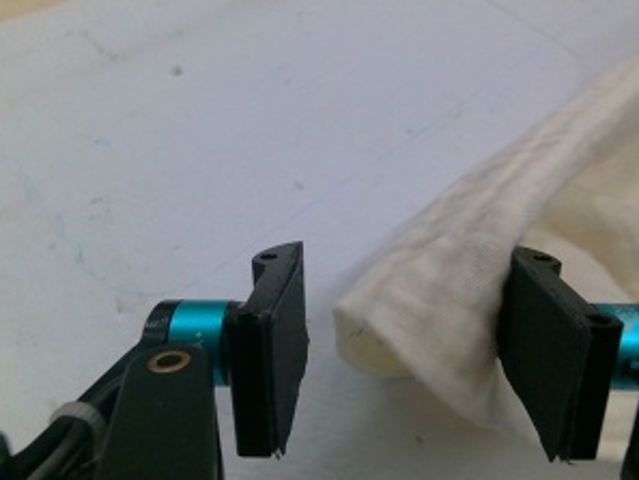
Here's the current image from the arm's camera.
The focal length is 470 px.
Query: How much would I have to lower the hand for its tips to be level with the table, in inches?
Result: approx. 2.7 in
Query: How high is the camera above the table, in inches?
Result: approx. 6.6 in
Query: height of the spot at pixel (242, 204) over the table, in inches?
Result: approx. 0.0 in
